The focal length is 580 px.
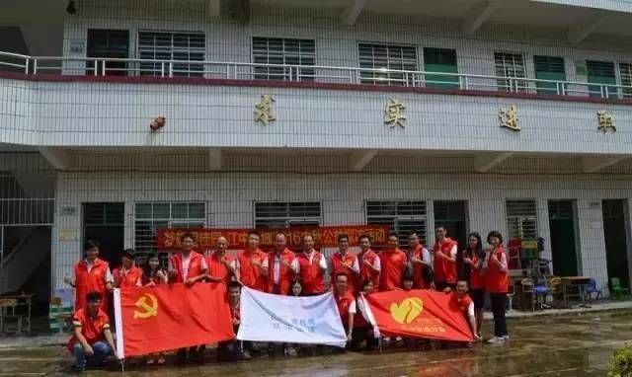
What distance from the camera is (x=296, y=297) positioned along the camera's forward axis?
762 centimetres

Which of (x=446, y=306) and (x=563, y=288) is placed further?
(x=563, y=288)

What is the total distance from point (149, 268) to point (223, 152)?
3.60m

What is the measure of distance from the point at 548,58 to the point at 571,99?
6.85 ft

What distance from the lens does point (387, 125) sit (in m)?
10.7

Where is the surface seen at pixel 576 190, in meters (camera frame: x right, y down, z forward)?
(5.85, 0.06, 13.00)

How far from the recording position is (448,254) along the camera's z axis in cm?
830

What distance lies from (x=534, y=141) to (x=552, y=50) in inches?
130

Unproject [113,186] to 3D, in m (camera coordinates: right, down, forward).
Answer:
(-3.71, -0.05, 10.57)

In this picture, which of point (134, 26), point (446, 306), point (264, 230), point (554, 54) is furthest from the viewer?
point (554, 54)

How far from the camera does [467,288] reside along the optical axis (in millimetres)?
8102

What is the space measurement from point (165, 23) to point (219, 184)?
3423 millimetres

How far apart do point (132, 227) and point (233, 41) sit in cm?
419

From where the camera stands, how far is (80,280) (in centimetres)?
734

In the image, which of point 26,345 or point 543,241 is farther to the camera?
point 543,241

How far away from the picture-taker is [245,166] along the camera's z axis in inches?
438

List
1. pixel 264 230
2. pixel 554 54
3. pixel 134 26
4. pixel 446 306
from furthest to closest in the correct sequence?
1. pixel 554 54
2. pixel 134 26
3. pixel 264 230
4. pixel 446 306

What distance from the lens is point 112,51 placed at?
1129cm

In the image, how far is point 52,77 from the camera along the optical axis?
9570 millimetres

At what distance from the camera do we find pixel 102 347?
263 inches

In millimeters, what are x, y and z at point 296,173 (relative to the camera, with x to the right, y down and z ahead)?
(-379, -301, 11359)

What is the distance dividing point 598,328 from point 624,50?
7.91 meters

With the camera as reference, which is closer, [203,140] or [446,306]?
[446,306]
